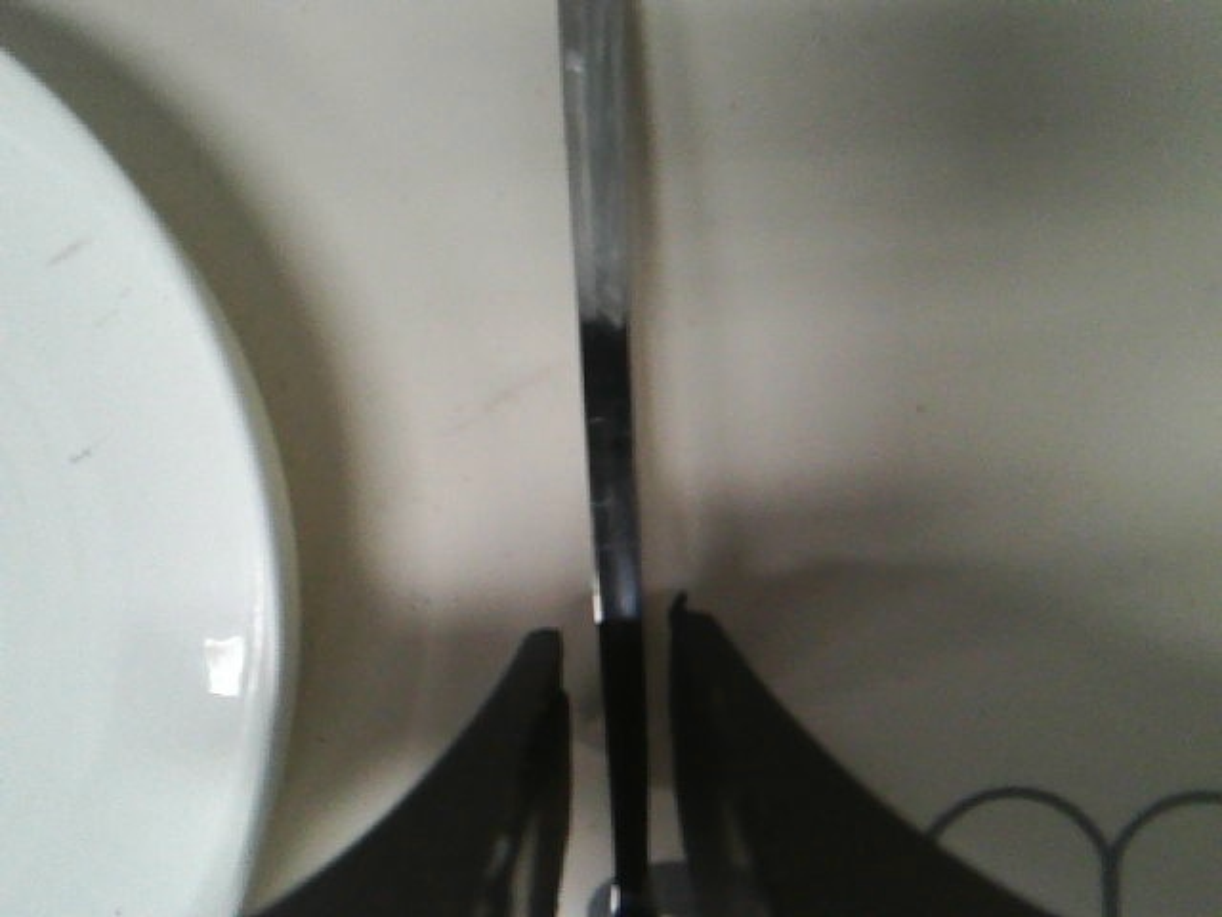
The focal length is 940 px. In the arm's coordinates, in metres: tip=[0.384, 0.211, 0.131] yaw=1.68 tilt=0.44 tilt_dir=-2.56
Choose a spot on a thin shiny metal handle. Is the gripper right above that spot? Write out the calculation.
Thin shiny metal handle: at (608, 444)
Spot straight below the gripper: (643, 677)
Error right in the image ≈ -0.004 m
Error up in the image ≈ 0.032 m
Image right, in the arm's axes = (cos(yaw), sin(yaw)) = (cos(1.68), sin(1.68)) = (-0.109, 0.994)
Image up, in the arm's axes = (-sin(yaw), cos(yaw)) = (-0.994, -0.109)
Move = error right × image right + error up × image up = -0.004 × (-0.109, 0.994) + 0.032 × (-0.994, -0.109) = (-0.031, -0.007) m
Target = tip + move = (0.384, 0.211) + (-0.031, -0.007) = (0.353, 0.204) m
Length of the move = √((-0.031)² + (-0.007)²) = 0.032 m
Lined up (within 0.02 m)? 0.032 ≥ 0.02, so no
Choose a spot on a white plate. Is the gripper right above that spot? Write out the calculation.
White plate: at (146, 581)
Spot straight below the gripper: (643, 677)
Error right in the image ≈ -0.073 m
Error up in the image ≈ 0.014 m
Image right, in the arm's axes = (cos(yaw), sin(yaw)) = (cos(1.68), sin(1.68)) = (-0.109, 0.994)
Image up, in the arm's axes = (-sin(yaw), cos(yaw)) = (-0.994, -0.109)
Move = error right × image right + error up × image up = -0.073 × (-0.109, 0.994) + 0.014 × (-0.994, -0.109) = (-0.006, -0.074) m
Target = tip + move = (0.384, 0.211) + (-0.006, -0.074) = (0.378, 0.137) m
Length of the move = √((-0.006)² + (-0.074)²) = 0.074 m
Lined up (within 0.02 m)? 0.074 ≥ 0.02, so no
